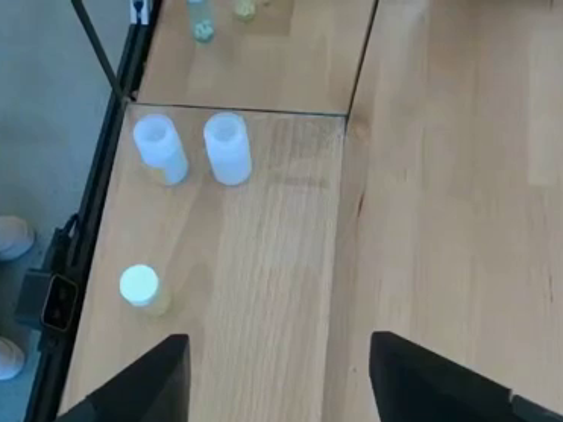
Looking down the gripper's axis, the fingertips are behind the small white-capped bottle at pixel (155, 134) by 0.282m.
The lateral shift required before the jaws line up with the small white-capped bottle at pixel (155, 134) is 0.071m to the left.
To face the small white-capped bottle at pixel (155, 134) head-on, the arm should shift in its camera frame up.
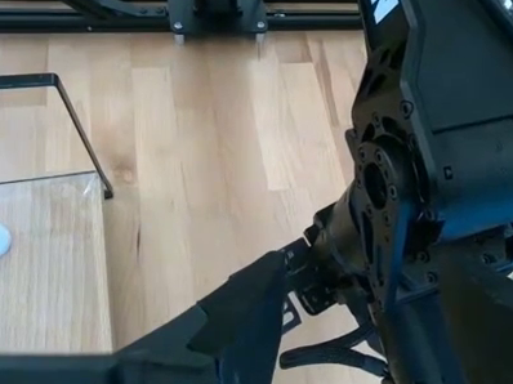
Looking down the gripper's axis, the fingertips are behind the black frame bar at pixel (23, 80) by 0.199m.
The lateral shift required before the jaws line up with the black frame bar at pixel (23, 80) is 0.212m to the left.
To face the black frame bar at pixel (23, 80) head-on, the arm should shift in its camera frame up.
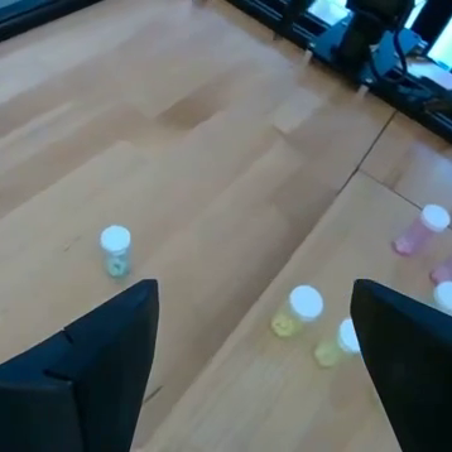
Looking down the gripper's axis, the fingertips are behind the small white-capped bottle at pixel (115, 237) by 0.247m.
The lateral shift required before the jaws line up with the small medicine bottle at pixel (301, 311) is 0.055m to the right.
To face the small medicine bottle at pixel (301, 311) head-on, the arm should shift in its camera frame down.
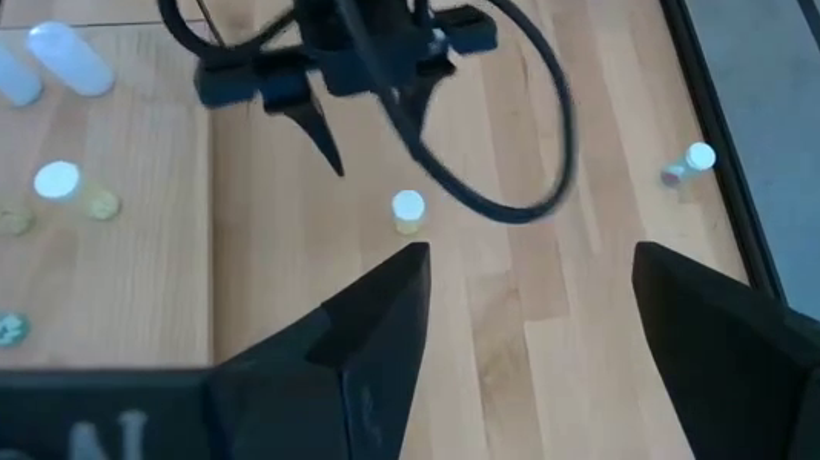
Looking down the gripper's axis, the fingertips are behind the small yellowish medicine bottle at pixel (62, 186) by 0.212m.
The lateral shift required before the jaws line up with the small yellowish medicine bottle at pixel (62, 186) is 0.293m to the left.
